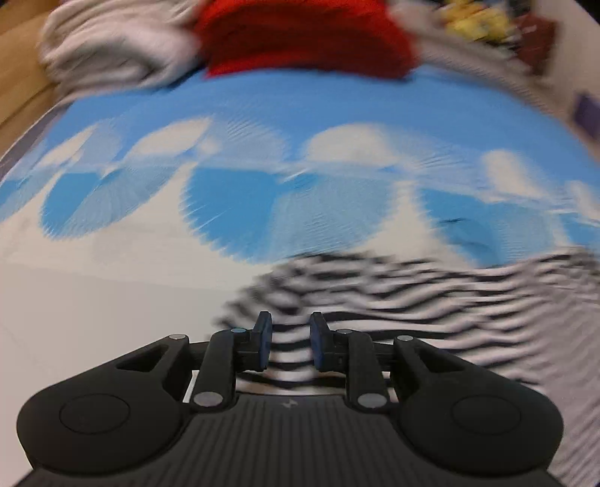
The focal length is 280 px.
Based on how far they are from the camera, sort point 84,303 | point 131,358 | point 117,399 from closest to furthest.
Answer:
point 117,399 → point 131,358 → point 84,303

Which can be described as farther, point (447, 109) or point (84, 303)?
point (447, 109)

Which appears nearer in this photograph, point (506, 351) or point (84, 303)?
point (506, 351)

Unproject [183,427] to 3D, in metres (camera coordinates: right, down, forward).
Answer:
(-0.024, 0.039, 0.049)

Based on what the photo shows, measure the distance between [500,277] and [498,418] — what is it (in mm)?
268

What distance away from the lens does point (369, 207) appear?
315 millimetres

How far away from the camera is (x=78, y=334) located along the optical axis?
205 millimetres

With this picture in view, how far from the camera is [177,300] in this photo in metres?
0.23

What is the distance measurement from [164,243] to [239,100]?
1.213ft

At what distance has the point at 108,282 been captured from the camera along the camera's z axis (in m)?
0.24

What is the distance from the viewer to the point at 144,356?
0.259 feet

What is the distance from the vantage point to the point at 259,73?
0.60 m

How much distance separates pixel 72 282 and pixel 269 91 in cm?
51.2

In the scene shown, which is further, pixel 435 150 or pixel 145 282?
pixel 435 150

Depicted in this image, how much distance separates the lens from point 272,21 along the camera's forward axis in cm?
48.0

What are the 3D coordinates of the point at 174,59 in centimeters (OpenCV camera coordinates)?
(-29.1, -47.3, 52.4)

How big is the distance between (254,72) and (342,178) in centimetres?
47.9

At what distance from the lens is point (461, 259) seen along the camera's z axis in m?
0.27

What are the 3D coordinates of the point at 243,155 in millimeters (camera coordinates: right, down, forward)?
(-68, -134, 373)

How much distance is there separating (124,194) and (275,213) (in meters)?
0.21

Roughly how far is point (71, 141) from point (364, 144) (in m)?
0.61

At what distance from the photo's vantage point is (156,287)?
9.58 inches

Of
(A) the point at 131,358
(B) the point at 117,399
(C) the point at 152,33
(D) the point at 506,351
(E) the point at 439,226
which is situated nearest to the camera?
(B) the point at 117,399
